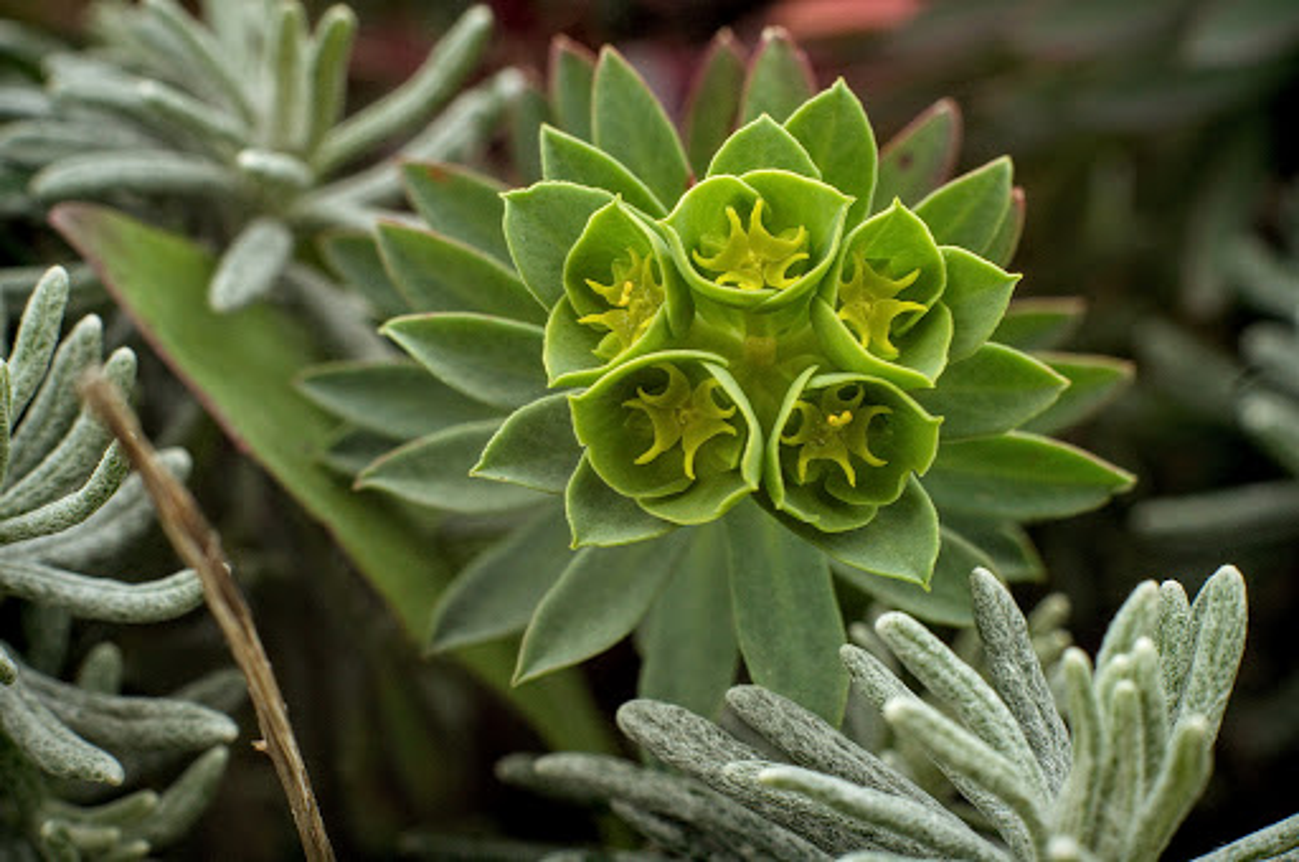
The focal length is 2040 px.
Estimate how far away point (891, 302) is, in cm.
16.7
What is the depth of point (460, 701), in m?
0.245
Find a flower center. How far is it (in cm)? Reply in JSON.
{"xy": [681, 417], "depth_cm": 16.8}
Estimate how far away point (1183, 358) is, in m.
0.263
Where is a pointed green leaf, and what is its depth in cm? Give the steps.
Position in the image: (267, 409)
Edge pixels: (84, 206), (607, 749)
Size in pixels = √((607 − 84)² + (749 − 206)²) = 754 px
True size ≈ 7.5 cm
Distance from the camera = focal length × true size / size in pixels = 2040 × 7.5 / 754 = 20.3 cm
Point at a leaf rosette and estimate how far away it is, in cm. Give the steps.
Position in the image: (734, 381)
Edge pixels: (315, 381), (1122, 366)
Size in pixels = √((1122 − 315)² + (381 − 366)²) = 807 px
True size ≈ 6.8 cm
Distance from the camera = focal length × true size / size in pixels = 2040 × 6.8 / 807 = 17.2 cm
